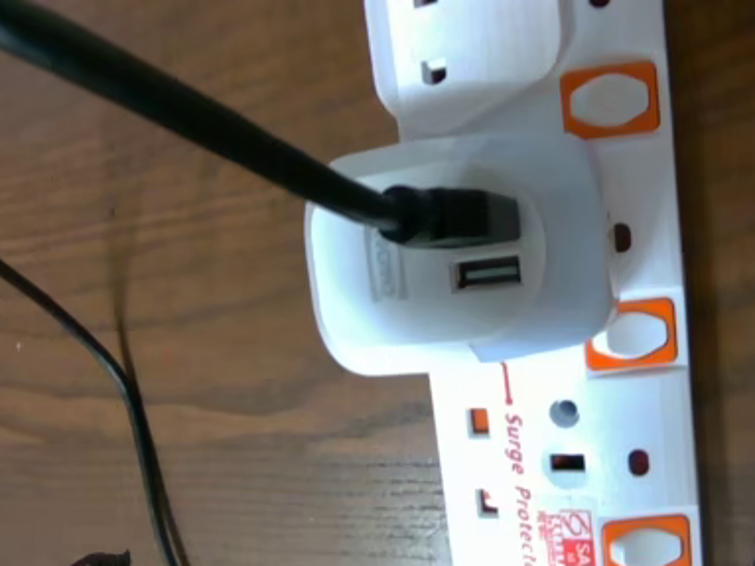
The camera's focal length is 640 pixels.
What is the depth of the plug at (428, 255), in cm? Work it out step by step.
Real size ≈ 6.4 cm
Opposite edges: (311, 272), (605, 230)
Size in pixels = √((605 − 311)² + (272 − 230)²) = 297 px
Depth = focal length × real size ÷ size in pixels = 640 × 6.4 ÷ 297 = 13.8 cm
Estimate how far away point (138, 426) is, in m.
0.249
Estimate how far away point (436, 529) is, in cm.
20.8
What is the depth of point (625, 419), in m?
0.157
